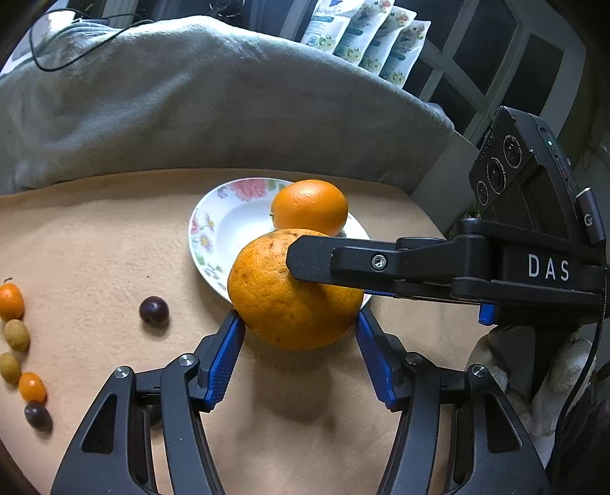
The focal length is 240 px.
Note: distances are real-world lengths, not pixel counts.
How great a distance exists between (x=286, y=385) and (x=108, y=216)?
238mm

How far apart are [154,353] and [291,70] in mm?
295

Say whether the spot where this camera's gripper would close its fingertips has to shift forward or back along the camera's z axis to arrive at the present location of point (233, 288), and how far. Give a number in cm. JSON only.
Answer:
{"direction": "back", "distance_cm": 2.1}

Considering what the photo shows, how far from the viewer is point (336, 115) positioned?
267 mm

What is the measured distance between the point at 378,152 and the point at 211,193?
270mm

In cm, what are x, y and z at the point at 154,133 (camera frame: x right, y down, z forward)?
(-15.1, -12.5, 18.5)

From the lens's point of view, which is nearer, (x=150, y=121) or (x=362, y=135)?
(x=150, y=121)

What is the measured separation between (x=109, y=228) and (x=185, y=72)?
0.568ft

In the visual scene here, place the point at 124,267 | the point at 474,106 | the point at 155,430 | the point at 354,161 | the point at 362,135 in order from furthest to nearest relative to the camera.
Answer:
the point at 474,106
the point at 354,161
the point at 362,135
the point at 124,267
the point at 155,430

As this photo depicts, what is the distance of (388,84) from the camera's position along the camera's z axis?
25.1 cm

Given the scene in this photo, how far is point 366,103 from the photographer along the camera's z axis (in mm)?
262

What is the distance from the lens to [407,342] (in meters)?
0.204

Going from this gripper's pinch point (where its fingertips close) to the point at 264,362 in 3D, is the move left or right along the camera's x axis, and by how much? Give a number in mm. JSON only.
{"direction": "left", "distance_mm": 26}

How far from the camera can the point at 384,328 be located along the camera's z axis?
0.209 metres

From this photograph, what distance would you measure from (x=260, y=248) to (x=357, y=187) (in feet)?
0.963

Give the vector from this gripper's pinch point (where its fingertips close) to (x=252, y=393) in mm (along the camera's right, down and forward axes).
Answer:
(-33, 61, 7)

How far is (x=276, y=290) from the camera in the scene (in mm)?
99

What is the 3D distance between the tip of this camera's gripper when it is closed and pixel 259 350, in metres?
0.057

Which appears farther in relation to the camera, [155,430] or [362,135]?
[362,135]

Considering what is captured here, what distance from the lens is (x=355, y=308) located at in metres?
0.110

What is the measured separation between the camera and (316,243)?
0.092 m

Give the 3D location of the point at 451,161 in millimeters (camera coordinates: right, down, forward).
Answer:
(335, -203, 412)

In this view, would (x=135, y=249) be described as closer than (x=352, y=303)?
No

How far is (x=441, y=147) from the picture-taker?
36.0cm

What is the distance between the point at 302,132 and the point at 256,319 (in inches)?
9.90

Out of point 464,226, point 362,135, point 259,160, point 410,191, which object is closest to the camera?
point 464,226

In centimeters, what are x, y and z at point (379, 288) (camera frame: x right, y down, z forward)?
(2.8, 1.2, 7.8)
